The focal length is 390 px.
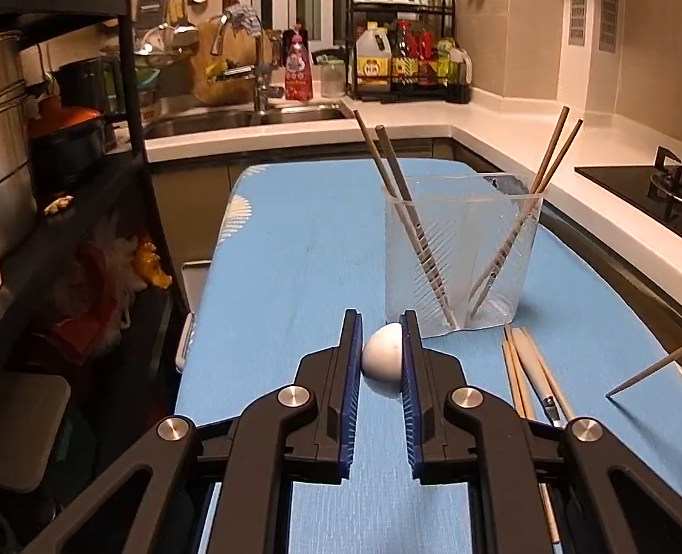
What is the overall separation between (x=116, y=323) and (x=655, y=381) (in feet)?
3.196

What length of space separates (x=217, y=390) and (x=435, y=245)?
0.240 metres

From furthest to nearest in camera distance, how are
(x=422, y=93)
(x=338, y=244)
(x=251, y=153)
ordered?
(x=422, y=93)
(x=251, y=153)
(x=338, y=244)

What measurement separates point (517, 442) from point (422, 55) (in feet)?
4.761

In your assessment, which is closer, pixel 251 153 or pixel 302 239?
pixel 302 239

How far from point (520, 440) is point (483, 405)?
13 millimetres

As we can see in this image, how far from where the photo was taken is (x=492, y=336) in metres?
0.385

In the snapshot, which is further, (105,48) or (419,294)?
(105,48)

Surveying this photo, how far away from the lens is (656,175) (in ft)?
1.971

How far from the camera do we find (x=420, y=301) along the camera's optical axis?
374mm

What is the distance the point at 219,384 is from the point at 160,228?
0.755m

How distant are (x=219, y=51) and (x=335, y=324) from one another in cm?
98.6

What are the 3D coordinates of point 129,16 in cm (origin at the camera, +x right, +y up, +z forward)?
(-50.5, 55.9, 64.5)

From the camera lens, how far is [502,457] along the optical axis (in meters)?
0.063

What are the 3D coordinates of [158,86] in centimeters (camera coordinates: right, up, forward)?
(-67.9, 65.0, 117.7)

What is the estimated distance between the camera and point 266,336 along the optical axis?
40.3 centimetres

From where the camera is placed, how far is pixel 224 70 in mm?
1099

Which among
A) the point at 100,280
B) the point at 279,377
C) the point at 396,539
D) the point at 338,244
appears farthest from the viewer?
the point at 100,280

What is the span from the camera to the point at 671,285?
1.188 feet

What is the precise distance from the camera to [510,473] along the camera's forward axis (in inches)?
2.30

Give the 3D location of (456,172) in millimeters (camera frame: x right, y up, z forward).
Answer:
(232, 210, 745)

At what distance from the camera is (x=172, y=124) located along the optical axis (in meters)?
1.229

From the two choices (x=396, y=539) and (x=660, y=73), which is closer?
(x=396, y=539)
